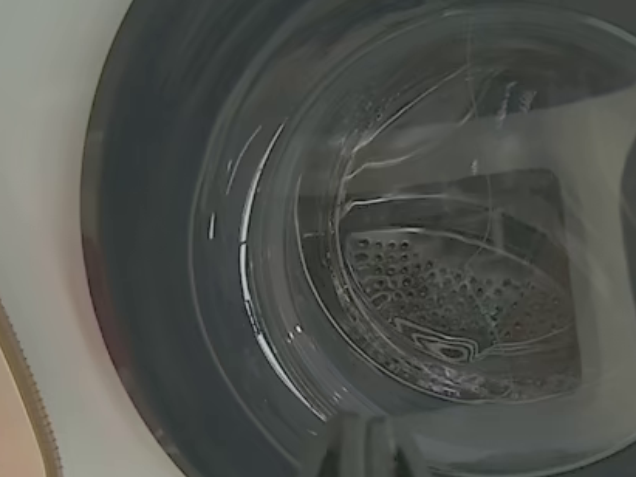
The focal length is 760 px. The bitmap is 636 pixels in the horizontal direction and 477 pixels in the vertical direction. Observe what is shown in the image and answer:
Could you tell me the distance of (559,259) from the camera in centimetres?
44.8

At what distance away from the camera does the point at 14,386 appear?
493mm

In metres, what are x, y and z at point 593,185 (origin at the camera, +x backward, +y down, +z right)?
(-0.429, -0.029, 0.156)

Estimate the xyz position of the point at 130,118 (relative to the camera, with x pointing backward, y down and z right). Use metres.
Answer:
(-0.415, -0.060, -0.096)

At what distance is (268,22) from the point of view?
40.0cm

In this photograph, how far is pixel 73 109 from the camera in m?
0.449

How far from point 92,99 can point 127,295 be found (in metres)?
0.110

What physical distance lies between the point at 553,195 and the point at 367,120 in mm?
115

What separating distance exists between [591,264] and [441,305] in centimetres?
9.4

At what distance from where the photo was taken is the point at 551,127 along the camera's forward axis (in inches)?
16.76

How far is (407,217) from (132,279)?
0.164m

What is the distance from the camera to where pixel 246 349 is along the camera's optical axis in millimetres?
460

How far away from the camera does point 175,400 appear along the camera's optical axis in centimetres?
45.7

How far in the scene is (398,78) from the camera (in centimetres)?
43.3

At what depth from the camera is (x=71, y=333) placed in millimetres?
499

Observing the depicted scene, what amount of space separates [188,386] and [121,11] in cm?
21.0

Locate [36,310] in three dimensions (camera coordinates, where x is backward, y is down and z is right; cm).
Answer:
(-49.9, 4.8, -17.7)
